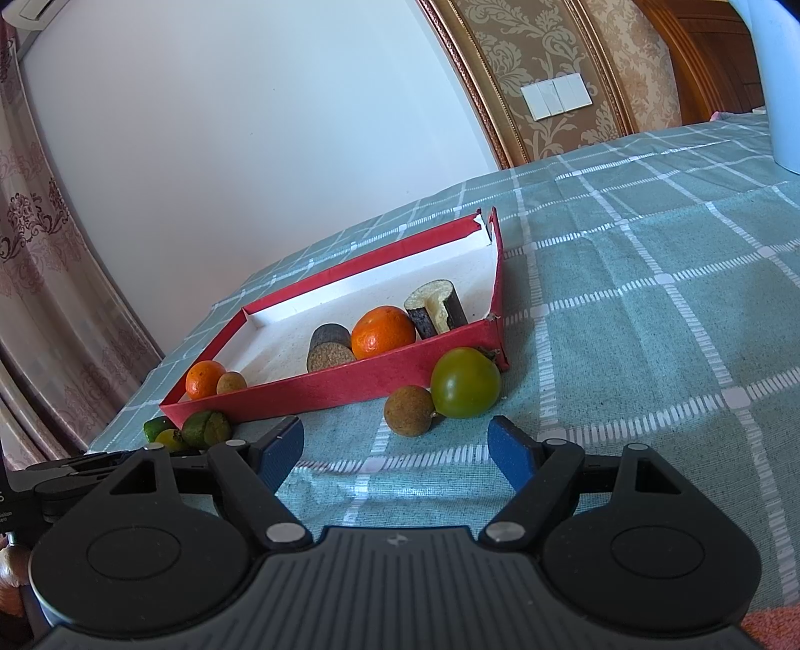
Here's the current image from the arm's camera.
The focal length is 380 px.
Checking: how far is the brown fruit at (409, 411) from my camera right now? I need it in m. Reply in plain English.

Somewhere near 0.181m.

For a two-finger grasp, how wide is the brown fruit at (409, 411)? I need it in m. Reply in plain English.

Around 0.026m across.

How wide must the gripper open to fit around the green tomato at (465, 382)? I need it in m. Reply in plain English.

About 0.033m.

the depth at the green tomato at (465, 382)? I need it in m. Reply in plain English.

About 0.168m from the camera.

